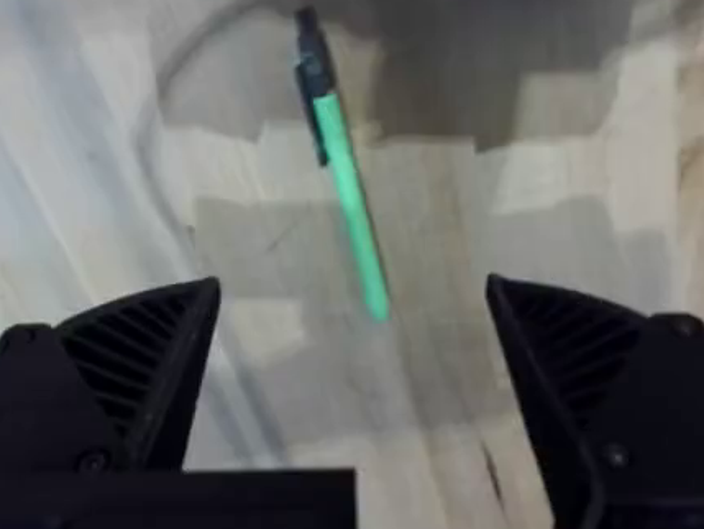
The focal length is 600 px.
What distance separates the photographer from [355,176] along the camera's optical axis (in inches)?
10.27

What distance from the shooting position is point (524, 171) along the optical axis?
0.856 feet

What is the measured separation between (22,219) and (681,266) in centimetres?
31.2

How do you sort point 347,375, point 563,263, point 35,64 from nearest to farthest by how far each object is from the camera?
1. point 35,64
2. point 563,263
3. point 347,375

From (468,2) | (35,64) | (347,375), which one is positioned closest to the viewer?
(468,2)

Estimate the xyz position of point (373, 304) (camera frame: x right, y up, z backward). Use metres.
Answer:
(0.010, -0.019, -0.289)

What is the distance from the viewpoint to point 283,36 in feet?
0.784

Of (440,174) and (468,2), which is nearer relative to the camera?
(468,2)

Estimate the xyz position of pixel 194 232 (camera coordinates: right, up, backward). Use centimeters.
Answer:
(-7.5, 1.5, -28.4)

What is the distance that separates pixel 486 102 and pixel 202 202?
5.26 inches

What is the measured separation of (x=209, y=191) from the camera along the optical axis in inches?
10.76

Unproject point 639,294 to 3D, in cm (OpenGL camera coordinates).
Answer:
(13.6, -1.4, -28.7)

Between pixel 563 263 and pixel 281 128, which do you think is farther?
pixel 563 263

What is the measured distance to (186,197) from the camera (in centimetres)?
27.5

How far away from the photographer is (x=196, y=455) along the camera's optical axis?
1.166ft

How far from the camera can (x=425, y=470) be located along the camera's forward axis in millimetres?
351

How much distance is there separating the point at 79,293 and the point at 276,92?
0.148 m

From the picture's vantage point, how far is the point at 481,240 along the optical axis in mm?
278

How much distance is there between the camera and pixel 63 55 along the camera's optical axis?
24.7cm

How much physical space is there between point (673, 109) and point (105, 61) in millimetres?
235

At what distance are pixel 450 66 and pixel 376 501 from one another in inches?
10.08

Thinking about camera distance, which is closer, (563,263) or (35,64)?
(35,64)

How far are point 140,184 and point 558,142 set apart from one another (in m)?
0.186
